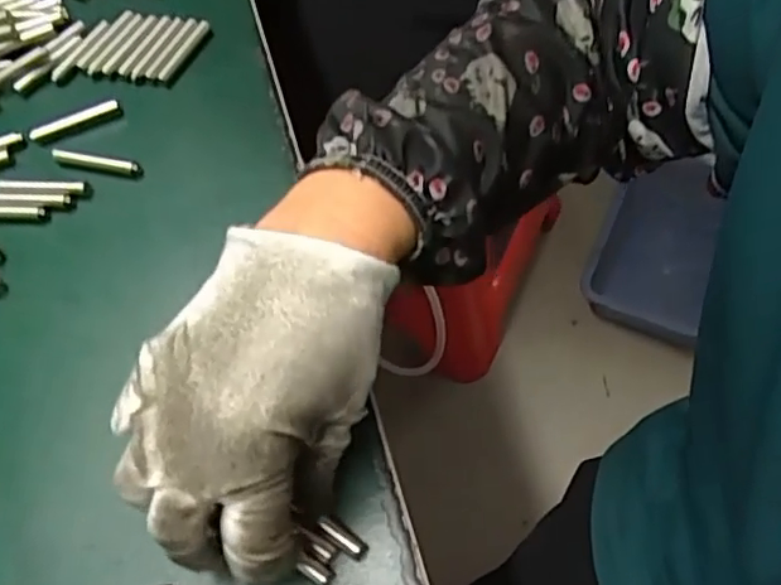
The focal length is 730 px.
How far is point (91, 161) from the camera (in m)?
0.375
